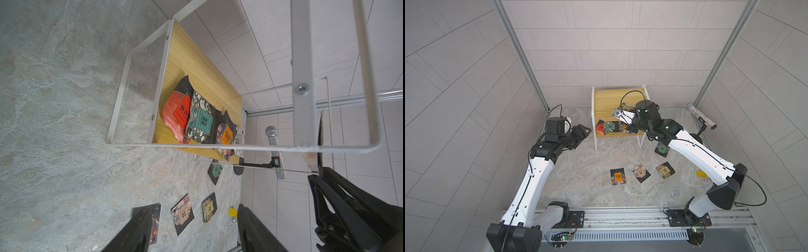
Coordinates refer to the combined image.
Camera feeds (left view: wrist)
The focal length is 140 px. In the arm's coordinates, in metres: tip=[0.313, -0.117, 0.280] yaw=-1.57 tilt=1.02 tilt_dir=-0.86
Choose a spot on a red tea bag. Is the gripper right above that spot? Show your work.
Red tea bag: at (176, 115)
Where the gripper would land: (85, 173)
Offset right in the picture ~ 0.069 m
Offset up in the picture ~ 0.088 m
Picture right, in the arm's axes = (cos(yaw), sin(yaw)) = (cos(-1.57), sin(-1.57)) = (0.001, -1.000)
Picture up, in the arm's axes = (-sin(yaw), cos(yaw)) = (1.000, 0.001)
Move = offset right * picture right + offset up * picture up = 0.069 * (0.001, -1.000) + 0.088 * (1.000, 0.001) = (0.088, -0.069) m
New position = tip + move = (0.313, -0.117) + (0.088, -0.069) = (0.401, -0.186) m
Distance to move = sqrt(0.088**2 + (-0.069)**2) = 0.112 m
Lined up (within 0.02 m)? 0.112 >= 0.02, so no
